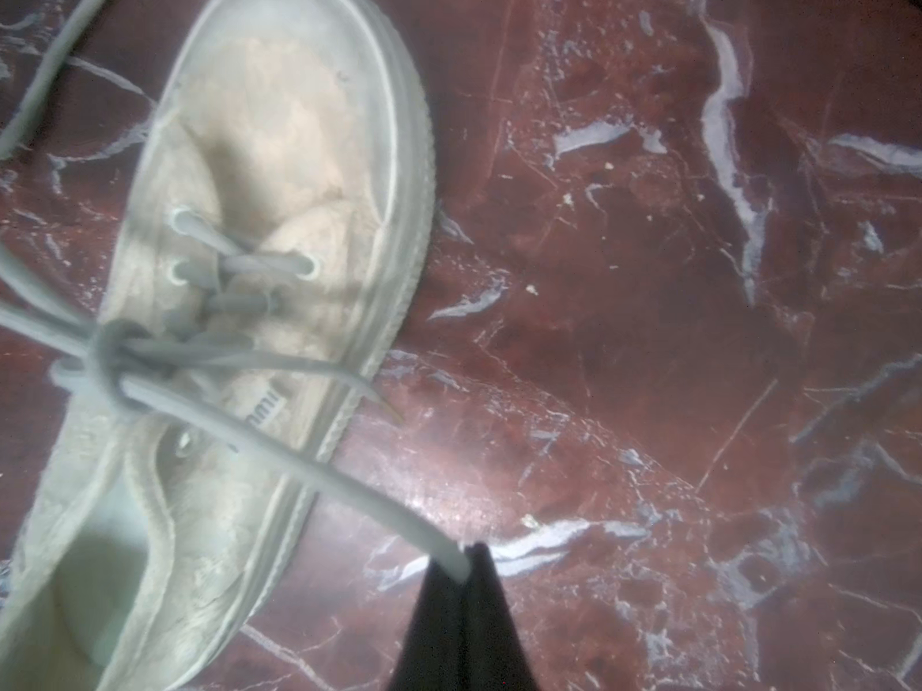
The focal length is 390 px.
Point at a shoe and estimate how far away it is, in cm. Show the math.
Position in the image: (272, 243)
Endpoints: (162, 97), (211, 658)
Size in the image = √((211 − 162)² + (658 − 97)²) = 563 px
True size ≈ 17.9 cm
Depth = focal length × true size ÷ size in the image = 390 × 17.9 ÷ 563 = 12.4 cm
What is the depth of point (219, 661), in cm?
18.7
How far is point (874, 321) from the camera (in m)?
0.177
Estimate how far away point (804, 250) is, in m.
0.175
